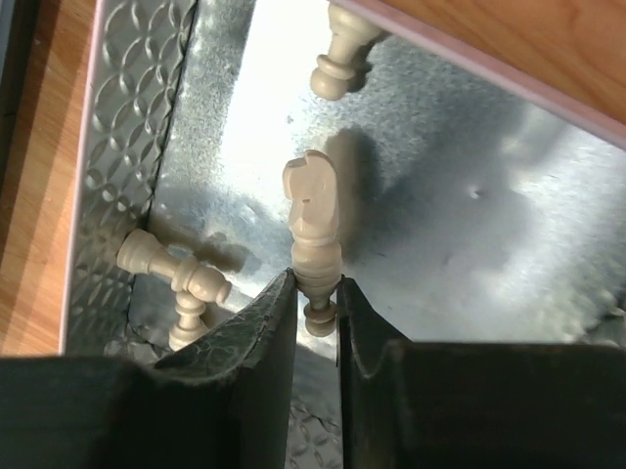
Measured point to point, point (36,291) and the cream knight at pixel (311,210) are 6.4 inches apart.
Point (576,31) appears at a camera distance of 4.4 inches.
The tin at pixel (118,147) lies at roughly 4.9 inches from the camera.
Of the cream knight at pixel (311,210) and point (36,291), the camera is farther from point (36,291).
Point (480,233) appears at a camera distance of 5.6 inches.
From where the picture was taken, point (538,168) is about 5.1 inches away.
